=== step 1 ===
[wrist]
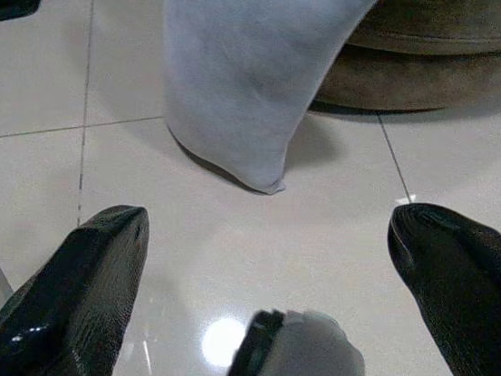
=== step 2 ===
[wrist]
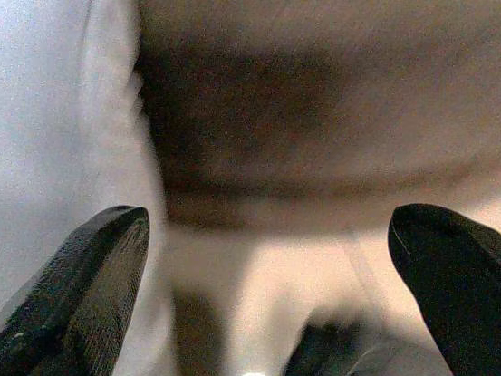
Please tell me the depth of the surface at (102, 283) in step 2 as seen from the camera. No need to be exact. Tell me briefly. Approximately 7cm.
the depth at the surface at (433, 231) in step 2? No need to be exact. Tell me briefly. Depth: 8cm.
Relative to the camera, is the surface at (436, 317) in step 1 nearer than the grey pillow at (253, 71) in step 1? yep
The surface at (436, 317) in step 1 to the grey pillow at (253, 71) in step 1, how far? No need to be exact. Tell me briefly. ~36cm
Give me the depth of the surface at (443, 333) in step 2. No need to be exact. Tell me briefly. Depth: 8cm.
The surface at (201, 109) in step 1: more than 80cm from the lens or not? nope
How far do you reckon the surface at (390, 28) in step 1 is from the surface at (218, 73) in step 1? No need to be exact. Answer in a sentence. I'd say 24cm.
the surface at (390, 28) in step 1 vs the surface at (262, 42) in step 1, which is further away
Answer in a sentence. The surface at (390, 28) in step 1, it's more distant.
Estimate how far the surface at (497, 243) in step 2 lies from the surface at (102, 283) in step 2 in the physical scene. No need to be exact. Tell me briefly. ~8cm
